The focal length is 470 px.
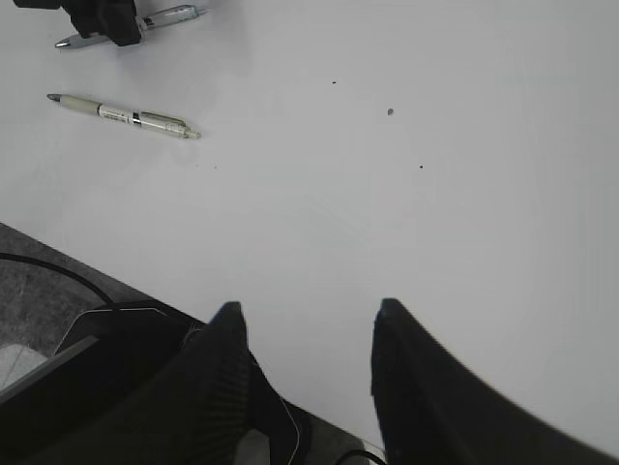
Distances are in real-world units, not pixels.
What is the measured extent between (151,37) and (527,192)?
1.228 ft

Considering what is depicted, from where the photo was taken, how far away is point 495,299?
1.261 ft

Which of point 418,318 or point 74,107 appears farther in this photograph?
point 74,107

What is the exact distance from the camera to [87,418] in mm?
650

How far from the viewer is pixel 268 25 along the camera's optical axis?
45.8cm

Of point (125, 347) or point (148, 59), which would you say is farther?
point (125, 347)

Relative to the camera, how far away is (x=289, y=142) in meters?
0.43

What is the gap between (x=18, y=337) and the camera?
1221 mm

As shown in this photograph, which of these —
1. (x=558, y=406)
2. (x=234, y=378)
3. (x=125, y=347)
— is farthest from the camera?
(x=125, y=347)

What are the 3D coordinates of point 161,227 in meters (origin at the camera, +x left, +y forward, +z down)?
(0.131, 0.415, 0.011)

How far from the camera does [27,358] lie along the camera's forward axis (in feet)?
3.96

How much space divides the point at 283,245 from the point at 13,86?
304 millimetres

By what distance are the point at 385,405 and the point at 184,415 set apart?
0.05m

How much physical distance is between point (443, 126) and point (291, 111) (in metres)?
0.14

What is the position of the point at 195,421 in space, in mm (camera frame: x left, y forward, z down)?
(17, 72, 31)

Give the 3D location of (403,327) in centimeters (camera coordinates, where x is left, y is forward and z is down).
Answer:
(-1.9, 10.0, 2.4)

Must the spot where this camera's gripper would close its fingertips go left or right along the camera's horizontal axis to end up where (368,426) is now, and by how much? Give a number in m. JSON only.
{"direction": "right", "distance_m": 0.045}

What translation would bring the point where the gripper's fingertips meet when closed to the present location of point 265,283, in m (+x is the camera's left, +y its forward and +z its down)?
(0.037, 0.277, 0.033)

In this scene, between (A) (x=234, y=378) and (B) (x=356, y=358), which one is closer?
(A) (x=234, y=378)

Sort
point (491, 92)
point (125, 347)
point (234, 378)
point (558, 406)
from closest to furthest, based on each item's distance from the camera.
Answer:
1. point (234, 378)
2. point (558, 406)
3. point (491, 92)
4. point (125, 347)

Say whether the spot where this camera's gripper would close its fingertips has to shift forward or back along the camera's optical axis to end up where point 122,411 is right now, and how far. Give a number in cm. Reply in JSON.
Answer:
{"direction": "back", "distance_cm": 4.8}

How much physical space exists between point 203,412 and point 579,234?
1.303 ft

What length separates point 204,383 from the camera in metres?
0.08

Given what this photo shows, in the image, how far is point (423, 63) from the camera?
1.445 ft

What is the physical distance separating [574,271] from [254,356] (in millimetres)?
267

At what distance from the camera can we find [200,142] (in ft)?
1.42

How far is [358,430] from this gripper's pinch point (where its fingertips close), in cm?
28.5
